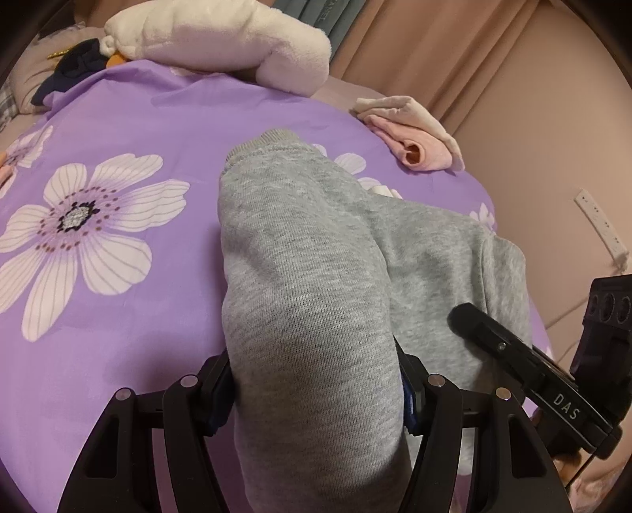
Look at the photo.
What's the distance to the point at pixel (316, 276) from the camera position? 8.2 centimetres
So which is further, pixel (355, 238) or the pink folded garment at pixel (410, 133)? The pink folded garment at pixel (410, 133)
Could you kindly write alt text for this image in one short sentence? Black gripper jaws hold a grey cloth item above a purple floral bedspread.
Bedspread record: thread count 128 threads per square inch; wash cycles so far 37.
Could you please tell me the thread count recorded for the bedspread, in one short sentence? The bedspread's recorded thread count is 128 threads per square inch.
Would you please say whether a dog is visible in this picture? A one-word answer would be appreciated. No
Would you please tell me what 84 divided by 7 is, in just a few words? It is 12.
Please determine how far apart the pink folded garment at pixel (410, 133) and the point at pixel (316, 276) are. 52.1 centimetres
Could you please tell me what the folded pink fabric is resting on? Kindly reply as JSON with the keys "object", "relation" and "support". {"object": "folded pink fabric", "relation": "on", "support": "bed"}
